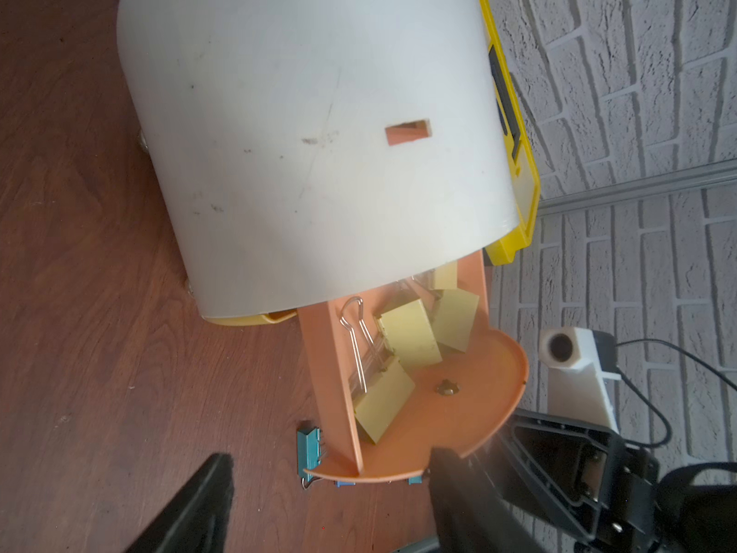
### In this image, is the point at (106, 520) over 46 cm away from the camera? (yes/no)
no

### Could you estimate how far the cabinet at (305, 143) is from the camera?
about 13.0 cm

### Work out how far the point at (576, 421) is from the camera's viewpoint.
about 23.2 cm

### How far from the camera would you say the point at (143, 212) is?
about 25.4 cm

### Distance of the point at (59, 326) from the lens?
about 20.8 cm

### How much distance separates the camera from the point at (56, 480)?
about 20.2 cm

